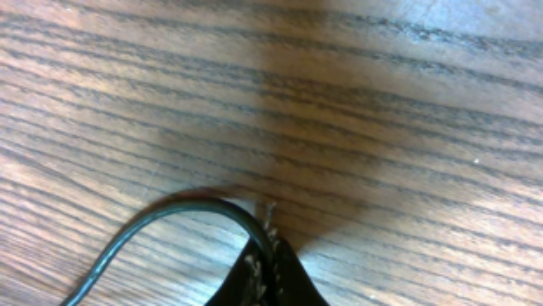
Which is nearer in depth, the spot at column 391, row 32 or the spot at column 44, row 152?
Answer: spot at column 391, row 32
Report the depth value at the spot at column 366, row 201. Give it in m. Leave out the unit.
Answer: 0.086
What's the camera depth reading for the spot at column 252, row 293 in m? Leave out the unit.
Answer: 0.061
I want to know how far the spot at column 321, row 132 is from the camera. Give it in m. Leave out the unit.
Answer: 0.079
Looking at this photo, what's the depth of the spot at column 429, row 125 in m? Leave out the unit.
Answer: 0.075
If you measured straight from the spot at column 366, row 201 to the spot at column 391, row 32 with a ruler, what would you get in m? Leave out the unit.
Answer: 0.048
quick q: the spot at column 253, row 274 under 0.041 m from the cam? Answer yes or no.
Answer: no
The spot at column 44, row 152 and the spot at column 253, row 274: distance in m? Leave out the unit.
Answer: 0.083
